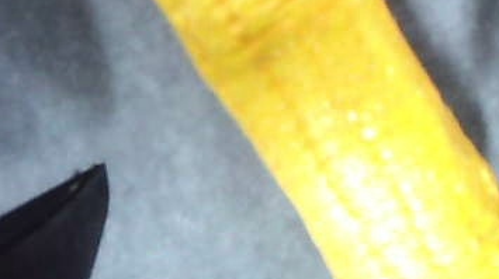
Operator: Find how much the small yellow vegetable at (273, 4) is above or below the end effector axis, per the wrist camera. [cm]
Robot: up 3.9
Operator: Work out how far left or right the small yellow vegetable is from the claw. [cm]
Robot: left 0.7
